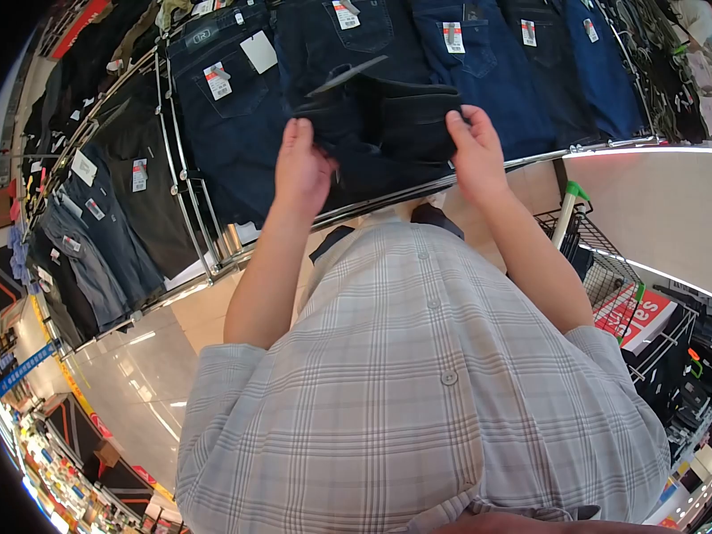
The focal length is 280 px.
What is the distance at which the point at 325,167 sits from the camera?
1.230ft

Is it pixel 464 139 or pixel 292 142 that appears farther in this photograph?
pixel 292 142

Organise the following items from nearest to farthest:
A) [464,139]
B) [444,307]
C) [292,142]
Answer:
[444,307] < [464,139] < [292,142]

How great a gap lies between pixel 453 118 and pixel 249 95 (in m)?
0.49

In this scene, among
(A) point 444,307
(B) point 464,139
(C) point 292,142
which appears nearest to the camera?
(A) point 444,307

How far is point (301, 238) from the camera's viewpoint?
358 mm

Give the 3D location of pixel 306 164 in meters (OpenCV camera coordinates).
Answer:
(-0.063, -0.126, 0.318)

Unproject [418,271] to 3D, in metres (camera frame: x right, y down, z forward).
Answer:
(0.068, 0.005, 0.293)

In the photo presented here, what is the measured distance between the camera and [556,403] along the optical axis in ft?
0.46

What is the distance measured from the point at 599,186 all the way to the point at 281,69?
4.988ft

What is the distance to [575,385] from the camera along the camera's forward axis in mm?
147

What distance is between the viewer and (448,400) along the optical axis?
162mm

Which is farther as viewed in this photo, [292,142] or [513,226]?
[292,142]

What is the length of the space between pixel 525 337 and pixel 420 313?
0.320ft

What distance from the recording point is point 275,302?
35.3cm

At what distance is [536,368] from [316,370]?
0.17m

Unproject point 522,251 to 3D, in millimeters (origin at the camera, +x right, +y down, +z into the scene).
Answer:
(205, -19, 295)

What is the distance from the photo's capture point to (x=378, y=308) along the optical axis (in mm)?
267

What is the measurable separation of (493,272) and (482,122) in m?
0.20

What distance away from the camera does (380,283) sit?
0.30 meters

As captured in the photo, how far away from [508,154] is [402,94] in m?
0.40

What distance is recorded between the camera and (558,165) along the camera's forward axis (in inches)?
46.05

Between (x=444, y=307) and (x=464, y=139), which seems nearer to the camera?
(x=444, y=307)
